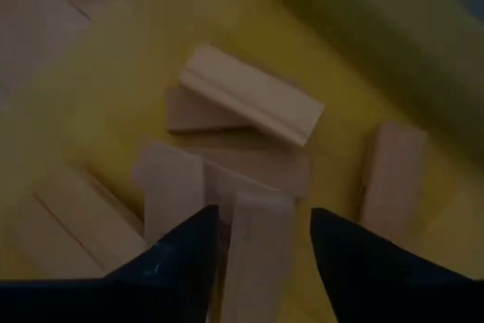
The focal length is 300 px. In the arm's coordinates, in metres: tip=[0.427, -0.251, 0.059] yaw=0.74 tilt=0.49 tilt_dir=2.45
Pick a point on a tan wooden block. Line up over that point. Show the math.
Tan wooden block: pixel (258, 248)
Where the gripper would land: (267, 214)
Error right in the image: about -0.005 m
Error up in the image: about -0.016 m
Image right, in the arm's axes = (cos(yaw), sin(yaw)) = (cos(0.74), sin(0.74)) = (0.738, 0.674)
Image up, in the arm's axes = (-sin(yaw), cos(yaw)) = (-0.674, 0.738)
Move = error right * image right + error up * image up = -0.005 * (0.738, 0.674) + (-0.016) * (-0.674, 0.738) = (0.007, -0.015) m
Goal = tip + move = (0.427, -0.251) + (0.007, -0.015) = (0.434, -0.266) m
Distance to move = sqrt(0.007^2 + (-0.015)^2) = 0.017 m
Lined up to begin with (within 0.02 m)? 0.017 < 0.02, so yes
